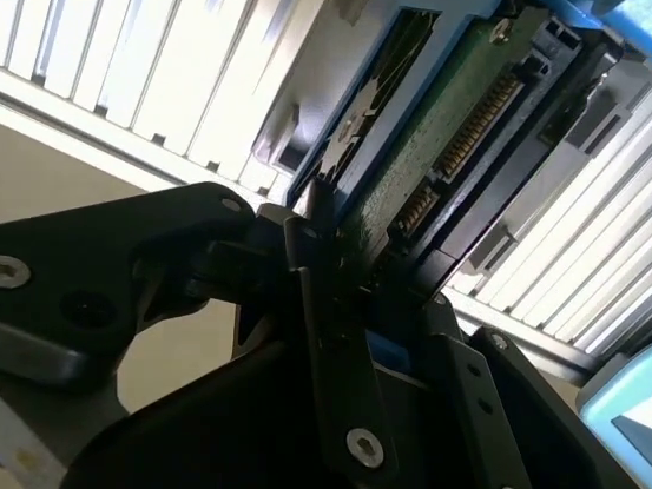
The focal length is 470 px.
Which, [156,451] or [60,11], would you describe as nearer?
[156,451]

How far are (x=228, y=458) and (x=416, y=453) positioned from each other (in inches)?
1.32

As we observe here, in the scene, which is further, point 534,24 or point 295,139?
point 295,139

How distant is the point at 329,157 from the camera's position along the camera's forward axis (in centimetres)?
17.8

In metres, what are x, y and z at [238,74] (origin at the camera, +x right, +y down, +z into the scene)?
(-0.056, -0.110, 0.303)

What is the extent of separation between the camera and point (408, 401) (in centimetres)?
9.1

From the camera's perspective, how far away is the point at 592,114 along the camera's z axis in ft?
0.98

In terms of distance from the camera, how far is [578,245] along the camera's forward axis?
372 mm

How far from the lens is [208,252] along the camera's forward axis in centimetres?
10.2

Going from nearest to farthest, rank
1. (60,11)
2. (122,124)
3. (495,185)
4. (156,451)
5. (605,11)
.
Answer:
(156,451)
(605,11)
(495,185)
(60,11)
(122,124)

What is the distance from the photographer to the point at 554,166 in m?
0.33

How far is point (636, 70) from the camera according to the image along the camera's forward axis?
0.29 metres

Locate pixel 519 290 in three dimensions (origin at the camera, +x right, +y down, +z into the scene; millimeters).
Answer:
(165, 39, 395)

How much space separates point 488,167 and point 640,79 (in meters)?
0.28

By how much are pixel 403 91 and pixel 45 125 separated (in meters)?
0.28

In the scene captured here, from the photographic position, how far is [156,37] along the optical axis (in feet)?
0.95

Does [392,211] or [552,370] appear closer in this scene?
[392,211]

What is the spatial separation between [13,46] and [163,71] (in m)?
0.09

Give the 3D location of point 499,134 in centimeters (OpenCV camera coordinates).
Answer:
(3.8, -2.4, 10.2)

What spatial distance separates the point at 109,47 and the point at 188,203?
9.70 inches

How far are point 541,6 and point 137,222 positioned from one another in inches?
3.74

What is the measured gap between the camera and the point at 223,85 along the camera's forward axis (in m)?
0.30

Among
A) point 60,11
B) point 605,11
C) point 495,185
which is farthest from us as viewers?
point 60,11
